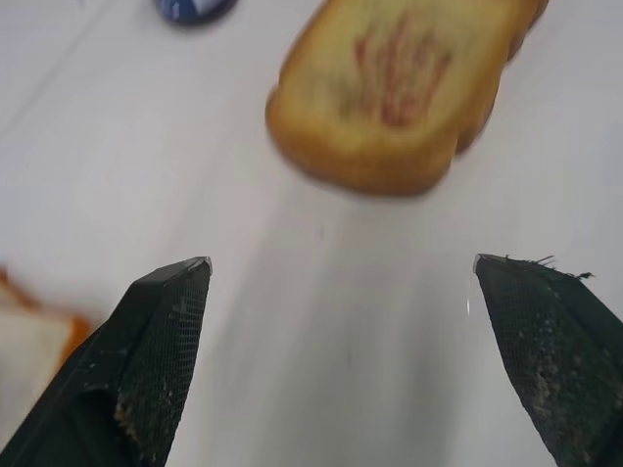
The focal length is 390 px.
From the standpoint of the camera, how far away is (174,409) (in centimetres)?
7.6

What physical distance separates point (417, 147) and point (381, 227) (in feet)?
0.126

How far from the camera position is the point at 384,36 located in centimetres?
19.1

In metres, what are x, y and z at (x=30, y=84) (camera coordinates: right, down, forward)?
(-0.186, -0.099, 0.256)

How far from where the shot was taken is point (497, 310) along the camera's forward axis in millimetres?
89

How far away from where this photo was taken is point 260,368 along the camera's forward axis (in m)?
0.163

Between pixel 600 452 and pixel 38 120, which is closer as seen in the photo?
pixel 600 452

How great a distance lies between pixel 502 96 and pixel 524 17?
3.6 centimetres

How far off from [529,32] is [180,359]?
22.5 cm

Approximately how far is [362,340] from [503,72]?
15.0cm

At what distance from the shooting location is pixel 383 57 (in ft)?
0.613

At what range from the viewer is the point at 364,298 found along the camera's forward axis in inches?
6.54

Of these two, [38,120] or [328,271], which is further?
[38,120]

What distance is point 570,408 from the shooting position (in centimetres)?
6.4

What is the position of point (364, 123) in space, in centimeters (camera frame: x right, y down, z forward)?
(2.4, -5.0, 17.6)

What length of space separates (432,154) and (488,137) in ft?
0.124

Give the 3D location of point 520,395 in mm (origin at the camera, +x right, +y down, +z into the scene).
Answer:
(43, 33, 78)

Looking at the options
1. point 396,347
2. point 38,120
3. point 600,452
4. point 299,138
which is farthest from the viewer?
point 38,120

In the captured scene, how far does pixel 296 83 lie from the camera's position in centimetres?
19.0

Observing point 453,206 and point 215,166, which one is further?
point 215,166

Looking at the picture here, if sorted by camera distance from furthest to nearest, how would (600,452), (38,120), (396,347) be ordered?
(38,120) → (396,347) → (600,452)

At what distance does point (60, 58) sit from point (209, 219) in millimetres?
176

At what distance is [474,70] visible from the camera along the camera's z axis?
175 mm
